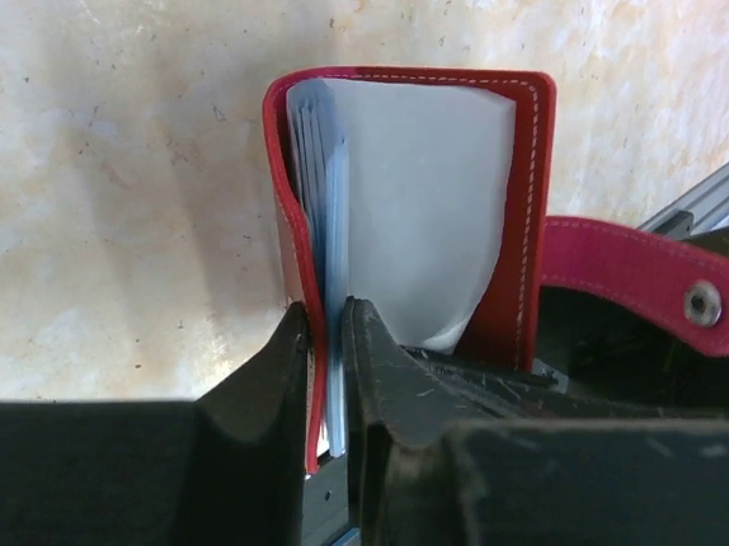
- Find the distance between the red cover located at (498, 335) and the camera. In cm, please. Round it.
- 17 centimetres.
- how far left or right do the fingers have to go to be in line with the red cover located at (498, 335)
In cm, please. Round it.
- Right: 5 centimetres.
